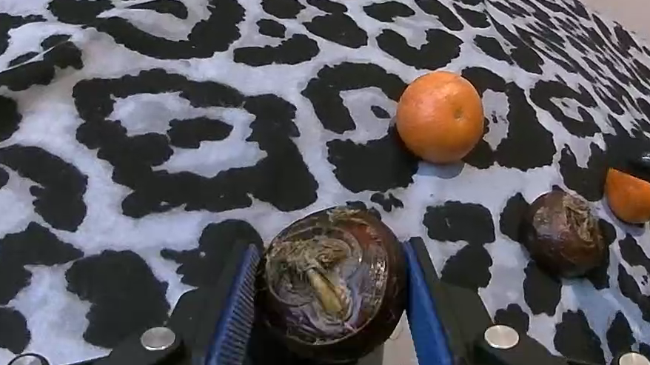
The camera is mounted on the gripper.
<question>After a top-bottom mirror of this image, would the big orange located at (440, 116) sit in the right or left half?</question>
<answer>right</answer>
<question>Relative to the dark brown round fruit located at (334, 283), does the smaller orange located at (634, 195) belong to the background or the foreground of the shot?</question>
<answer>the background</answer>
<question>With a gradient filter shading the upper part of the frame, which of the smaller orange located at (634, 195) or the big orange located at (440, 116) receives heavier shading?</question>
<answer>the big orange</answer>
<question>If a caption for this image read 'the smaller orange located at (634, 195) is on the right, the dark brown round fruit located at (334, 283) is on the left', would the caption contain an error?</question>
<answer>no</answer>
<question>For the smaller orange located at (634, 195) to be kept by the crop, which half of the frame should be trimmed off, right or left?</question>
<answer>left</answer>
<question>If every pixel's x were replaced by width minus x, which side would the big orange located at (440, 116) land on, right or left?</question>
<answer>left</answer>
